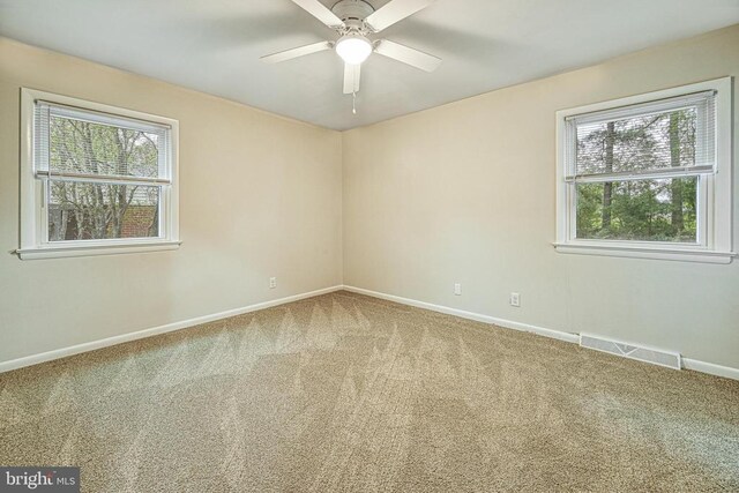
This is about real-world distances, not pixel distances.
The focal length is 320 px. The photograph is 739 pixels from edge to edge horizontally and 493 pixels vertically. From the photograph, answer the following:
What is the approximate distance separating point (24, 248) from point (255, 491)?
8.53ft

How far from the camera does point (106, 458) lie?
1.52 m

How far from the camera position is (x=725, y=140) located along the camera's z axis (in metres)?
2.24

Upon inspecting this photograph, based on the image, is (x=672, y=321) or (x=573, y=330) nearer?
(x=672, y=321)

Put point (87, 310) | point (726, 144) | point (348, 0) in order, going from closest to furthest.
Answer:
point (348, 0), point (726, 144), point (87, 310)

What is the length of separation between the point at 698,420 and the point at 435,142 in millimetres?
3108

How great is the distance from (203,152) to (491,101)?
3.03 meters

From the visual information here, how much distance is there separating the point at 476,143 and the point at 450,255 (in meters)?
1.24

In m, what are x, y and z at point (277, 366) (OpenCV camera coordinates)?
(-0.70, 0.92, 2.48)

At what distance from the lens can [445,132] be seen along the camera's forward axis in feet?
12.0

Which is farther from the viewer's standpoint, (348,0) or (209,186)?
(209,186)

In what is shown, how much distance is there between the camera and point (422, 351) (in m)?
2.75

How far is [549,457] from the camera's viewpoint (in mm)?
1531

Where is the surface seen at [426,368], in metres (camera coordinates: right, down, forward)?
(0.43, 0.92, 2.43)

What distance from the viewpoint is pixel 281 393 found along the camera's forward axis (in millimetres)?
2107

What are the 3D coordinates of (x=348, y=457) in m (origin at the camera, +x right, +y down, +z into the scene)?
(-0.10, 1.00, 1.53)

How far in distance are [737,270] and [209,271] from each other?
445 cm

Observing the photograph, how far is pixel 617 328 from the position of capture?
271 cm

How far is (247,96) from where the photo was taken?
11.2 feet

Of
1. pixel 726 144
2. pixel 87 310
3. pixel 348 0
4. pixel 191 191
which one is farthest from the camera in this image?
pixel 191 191

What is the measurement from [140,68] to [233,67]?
813 millimetres

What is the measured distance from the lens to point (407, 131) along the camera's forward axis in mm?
4027

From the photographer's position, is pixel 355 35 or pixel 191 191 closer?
pixel 355 35
